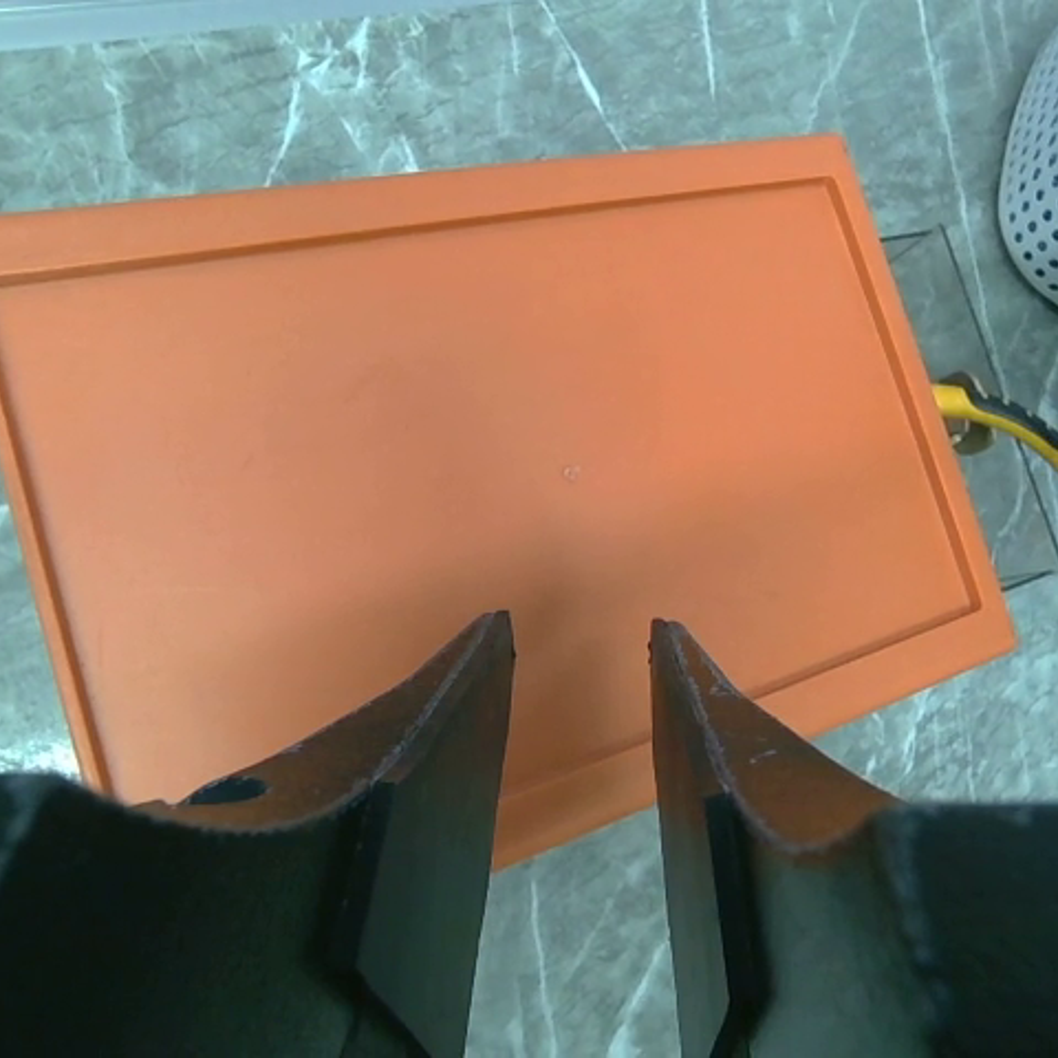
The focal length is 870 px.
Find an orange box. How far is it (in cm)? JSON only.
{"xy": [488, 439], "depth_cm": 20.6}
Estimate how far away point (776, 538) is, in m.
0.229
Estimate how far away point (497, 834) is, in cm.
18.8
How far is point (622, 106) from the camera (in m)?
0.411
